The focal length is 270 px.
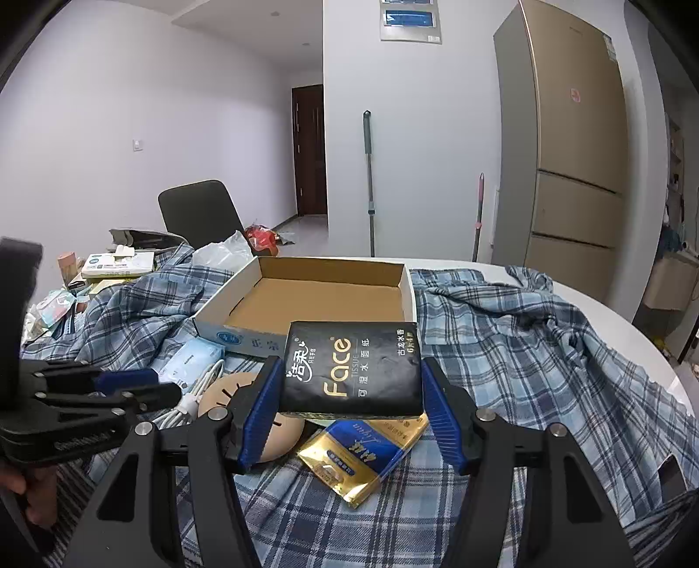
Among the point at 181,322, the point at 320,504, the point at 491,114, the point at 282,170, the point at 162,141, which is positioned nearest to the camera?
the point at 320,504

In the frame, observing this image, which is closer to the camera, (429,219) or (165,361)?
(165,361)

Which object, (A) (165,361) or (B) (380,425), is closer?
(B) (380,425)

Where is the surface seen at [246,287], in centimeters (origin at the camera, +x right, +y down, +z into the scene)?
(-15.4, -0.6, 38.7)

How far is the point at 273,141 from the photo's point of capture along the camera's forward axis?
10.178 feet

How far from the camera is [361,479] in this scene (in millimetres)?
141

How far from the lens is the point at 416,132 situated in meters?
1.17

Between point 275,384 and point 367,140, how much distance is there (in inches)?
55.02

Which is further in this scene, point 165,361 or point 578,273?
point 578,273

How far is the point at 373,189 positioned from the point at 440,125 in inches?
20.17

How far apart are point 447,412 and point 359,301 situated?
29.7 centimetres

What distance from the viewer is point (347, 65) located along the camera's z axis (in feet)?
3.45

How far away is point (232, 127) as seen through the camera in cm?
221.5

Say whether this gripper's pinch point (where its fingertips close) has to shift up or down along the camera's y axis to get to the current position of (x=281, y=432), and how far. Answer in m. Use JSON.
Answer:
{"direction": "down", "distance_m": 0.062}

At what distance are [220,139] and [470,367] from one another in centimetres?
277.0

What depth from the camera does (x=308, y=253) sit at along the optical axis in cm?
275.7

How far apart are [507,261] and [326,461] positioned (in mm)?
1273

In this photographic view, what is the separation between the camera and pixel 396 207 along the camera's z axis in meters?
1.38

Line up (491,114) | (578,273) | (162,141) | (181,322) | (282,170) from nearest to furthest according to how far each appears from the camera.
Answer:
(181,322), (578,273), (491,114), (162,141), (282,170)

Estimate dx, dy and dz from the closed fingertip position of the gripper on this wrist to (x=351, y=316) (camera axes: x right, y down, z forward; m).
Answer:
(0.004, -0.004, 0.212)

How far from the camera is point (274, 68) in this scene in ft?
8.69

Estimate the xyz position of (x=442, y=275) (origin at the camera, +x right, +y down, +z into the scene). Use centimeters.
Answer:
(16.6, -2.8, 45.2)

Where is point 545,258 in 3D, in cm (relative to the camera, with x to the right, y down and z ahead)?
(79.5, -13.6, 86.4)

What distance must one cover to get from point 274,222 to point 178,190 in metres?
2.71

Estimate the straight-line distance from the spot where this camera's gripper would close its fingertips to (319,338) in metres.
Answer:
0.02

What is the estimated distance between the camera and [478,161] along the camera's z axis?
116.9cm

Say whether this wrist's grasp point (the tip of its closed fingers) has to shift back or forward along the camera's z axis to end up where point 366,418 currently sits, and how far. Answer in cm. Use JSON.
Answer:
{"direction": "back", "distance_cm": 2.4}
